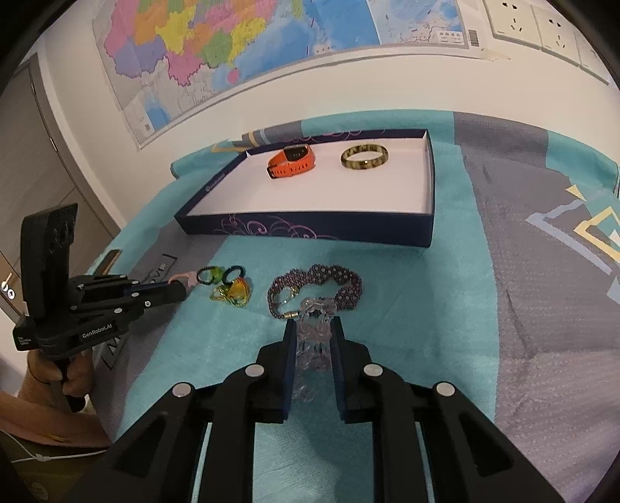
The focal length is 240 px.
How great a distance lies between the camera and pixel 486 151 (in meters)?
0.25

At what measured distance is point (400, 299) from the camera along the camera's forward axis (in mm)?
144

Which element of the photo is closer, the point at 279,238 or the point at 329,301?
the point at 329,301

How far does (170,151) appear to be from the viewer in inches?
21.48

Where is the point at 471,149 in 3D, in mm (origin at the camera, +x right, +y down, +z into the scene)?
(212, -157, 234)

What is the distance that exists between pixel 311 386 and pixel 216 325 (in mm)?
93

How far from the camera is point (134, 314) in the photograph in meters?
0.15

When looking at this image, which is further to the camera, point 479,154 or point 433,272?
point 479,154

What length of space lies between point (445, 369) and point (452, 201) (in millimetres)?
156

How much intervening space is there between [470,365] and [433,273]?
0.225 feet

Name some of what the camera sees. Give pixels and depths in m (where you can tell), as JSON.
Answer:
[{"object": "orange watch", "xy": [291, 161]}, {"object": "clear crystal bracelet", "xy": [312, 341]}, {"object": "brown mottled bangle", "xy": [365, 157]}, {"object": "dark blue tray", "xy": [310, 232], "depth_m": 0.200}, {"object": "purple beaded bracelet", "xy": [316, 288]}, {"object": "pink ring", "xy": [185, 279]}]

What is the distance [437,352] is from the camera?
0.11m

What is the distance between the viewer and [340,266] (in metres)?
0.18

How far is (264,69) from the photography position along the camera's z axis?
309 mm

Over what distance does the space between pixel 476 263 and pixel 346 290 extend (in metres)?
0.10

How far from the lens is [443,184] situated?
8.13 inches

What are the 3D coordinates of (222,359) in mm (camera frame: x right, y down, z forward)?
(-63, 65, 150)

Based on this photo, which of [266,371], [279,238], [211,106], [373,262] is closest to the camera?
[266,371]
